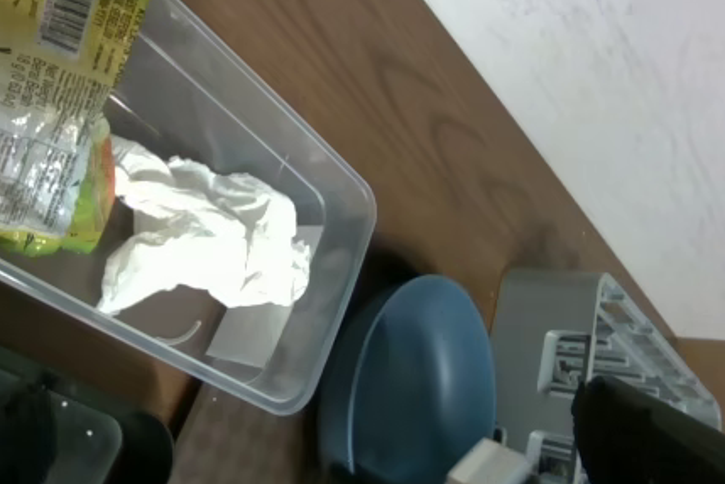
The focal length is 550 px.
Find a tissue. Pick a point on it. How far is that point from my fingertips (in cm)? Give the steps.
Where the fingertips would meet: pixel (305, 407), depth ≈ 9.5 cm
Tissue: pixel (212, 244), depth ≈ 28.5 cm
Forward = object depth - fingertip depth = 28.5 - 9.5 = 19.0 cm
Right of the fingertips ≈ -5.0 cm
Down from the fingertips ≈ -1.7 cm
Total distance = sqrt(forward^2 + right^2 + down^2) = sqrt(19.0^2 + (-5.0)^2 + (-1.7)^2) = 19.7 cm
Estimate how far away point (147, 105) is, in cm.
30.4
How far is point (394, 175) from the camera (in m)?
0.48
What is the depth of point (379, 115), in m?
0.48
